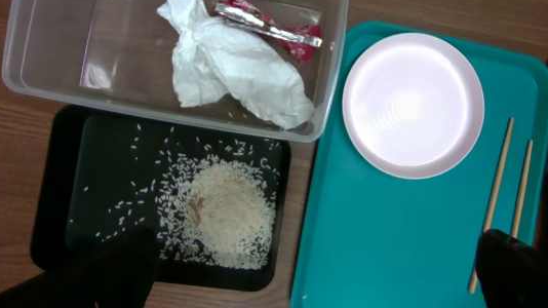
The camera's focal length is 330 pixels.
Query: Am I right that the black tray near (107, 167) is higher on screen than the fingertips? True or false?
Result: True
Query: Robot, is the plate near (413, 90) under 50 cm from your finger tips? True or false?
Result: True
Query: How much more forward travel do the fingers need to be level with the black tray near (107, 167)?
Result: Around 27.1 cm
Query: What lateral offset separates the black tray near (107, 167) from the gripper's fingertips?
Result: 26.3 cm to the left
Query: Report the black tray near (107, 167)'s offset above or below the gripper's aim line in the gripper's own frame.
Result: 15.5 cm down
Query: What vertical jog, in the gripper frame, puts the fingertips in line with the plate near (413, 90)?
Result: 8.3 cm down
